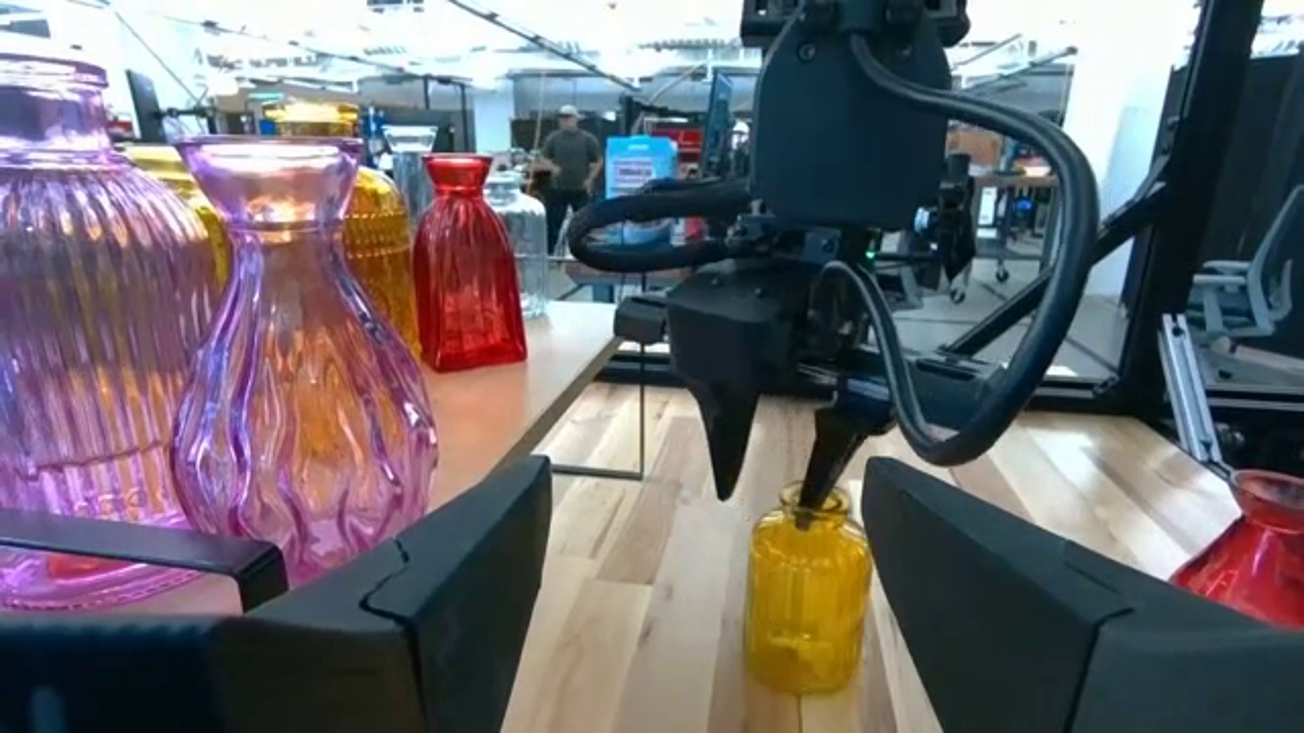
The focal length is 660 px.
(1) If you convert top-origin pixel y to y-up coordinates using y' = height - y, which has the larger y', the pink vase at (306, 426) or the yellow vase at (807, 571)?
Solution: the pink vase
(2) Which side of centre would the pink vase at (306, 426) appear on in a copy of this photo wrongly mirrored left-to-right twice, right or left?
Solution: left
(3) Shove the pink vase at (306, 426) away from the yellow vase at (807, 571): does it go right or left in this picture?
Solution: left
(4) A robot reported the yellow vase at (807, 571) as the more distant object compared with the pink vase at (306, 426). Was that report accurate?
Solution: yes
